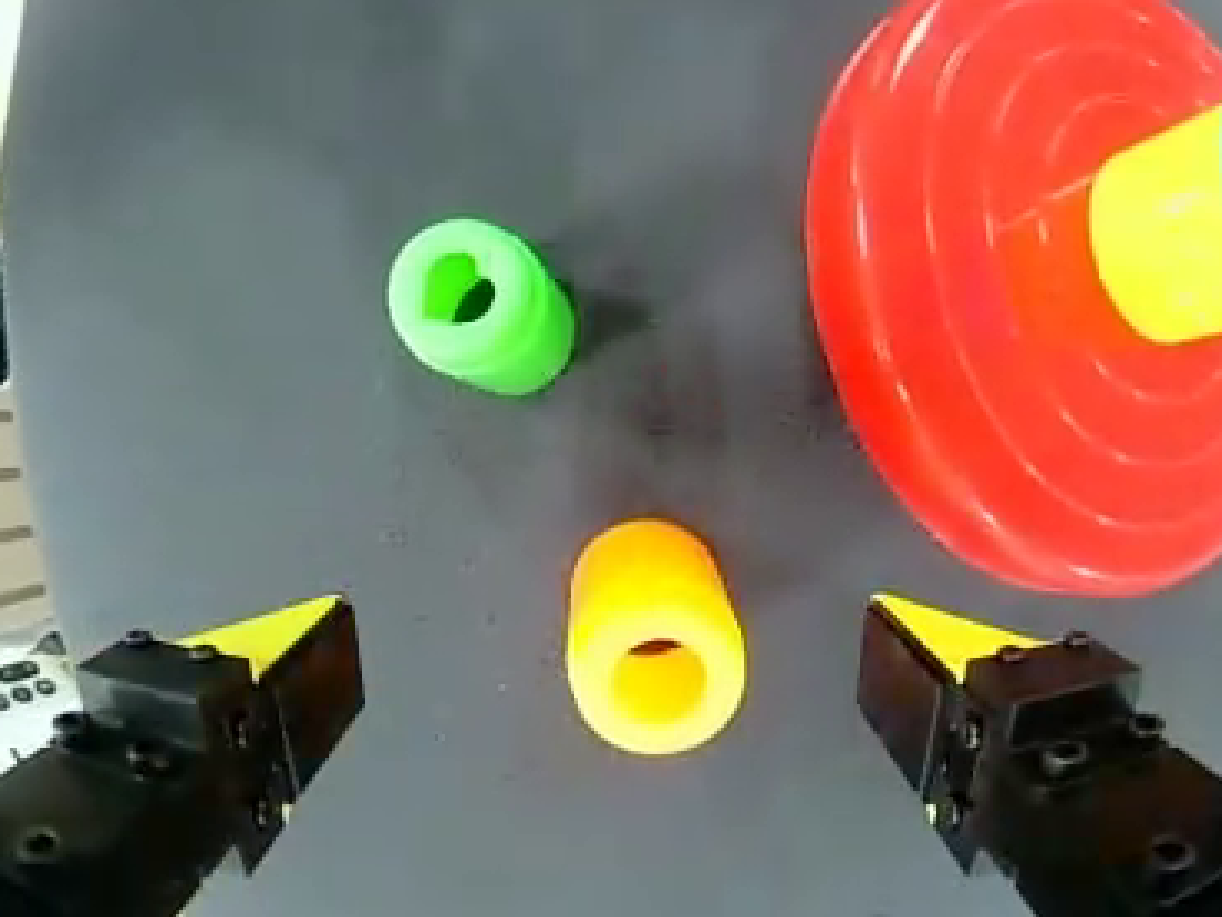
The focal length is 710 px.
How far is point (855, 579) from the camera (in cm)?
14.9
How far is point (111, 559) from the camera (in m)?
0.148
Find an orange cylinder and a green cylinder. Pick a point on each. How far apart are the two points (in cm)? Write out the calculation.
Orange cylinder: pixel (655, 652), depth ≈ 9.9 cm
Green cylinder: pixel (456, 270), depth ≈ 10.4 cm
Difference across the image ≈ 6.5 cm
Depth difference = 10.4 − 9.9 = 0.5 cm
Straight-line distance = √(difference across the image² + depth difference²) = √(6.5² + 0.5²) = 6.5 cm
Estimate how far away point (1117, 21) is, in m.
0.136
